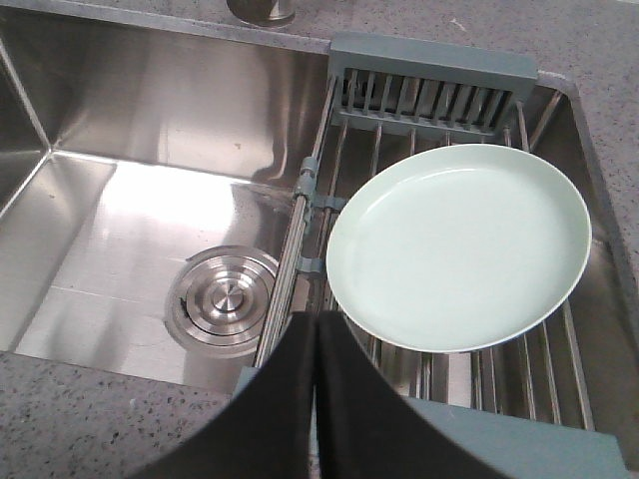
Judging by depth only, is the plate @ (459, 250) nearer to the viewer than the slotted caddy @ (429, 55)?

Yes.

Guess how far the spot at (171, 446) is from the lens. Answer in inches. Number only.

9.4

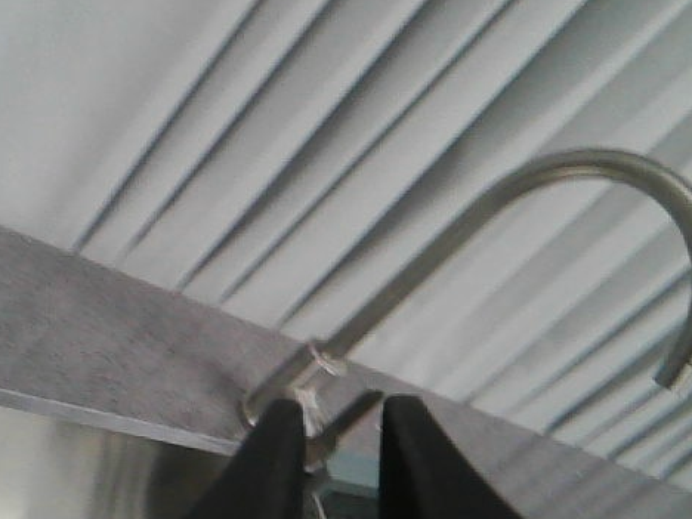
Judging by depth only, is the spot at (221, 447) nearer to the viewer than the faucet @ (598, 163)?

No.

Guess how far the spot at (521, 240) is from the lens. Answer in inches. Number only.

32.9

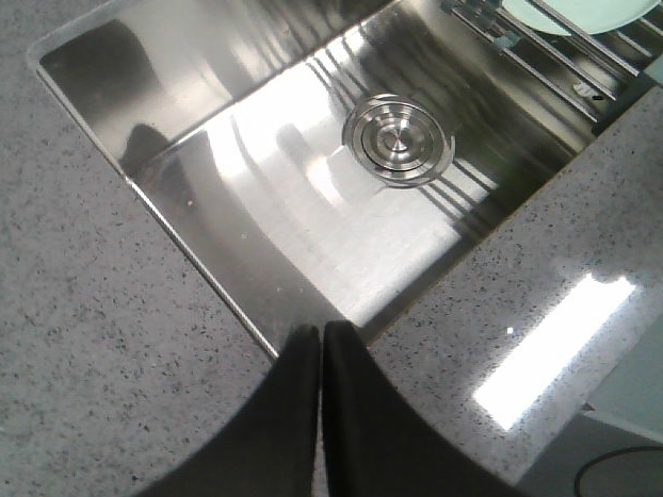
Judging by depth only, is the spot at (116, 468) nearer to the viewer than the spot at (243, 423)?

No.

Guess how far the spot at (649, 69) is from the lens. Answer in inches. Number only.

16.9

